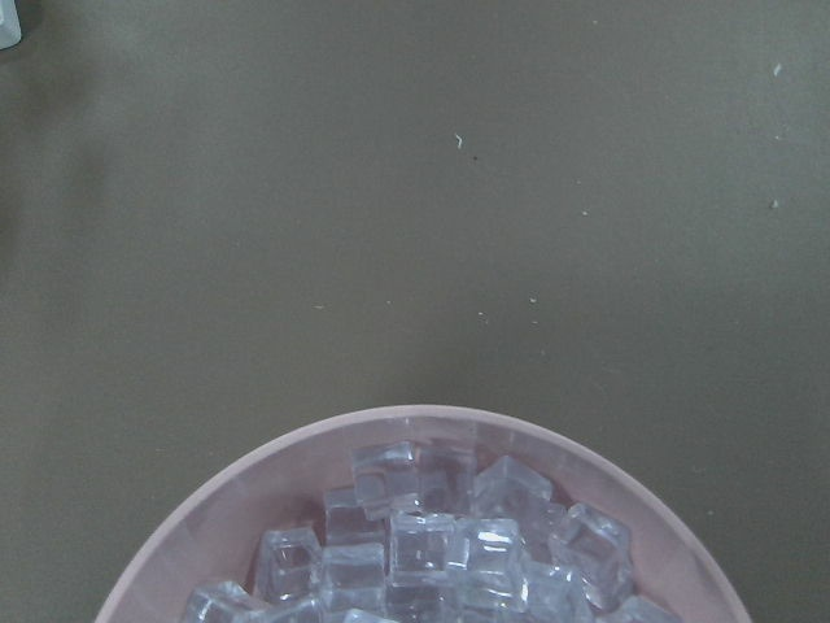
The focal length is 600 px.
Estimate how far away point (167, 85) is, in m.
0.301
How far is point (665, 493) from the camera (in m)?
0.270
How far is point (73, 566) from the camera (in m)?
0.262
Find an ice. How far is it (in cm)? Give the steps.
Location: (589, 541)
Opposite edges: (565, 518), (630, 588)
Apparent size = √((630 − 565)² + (588 − 518)²) = 96 px
Physical size ≈ 3.1 cm
Distance = focal length × physical size ÷ apparent size = 600 × 3.1 ÷ 96 = 19.4 cm
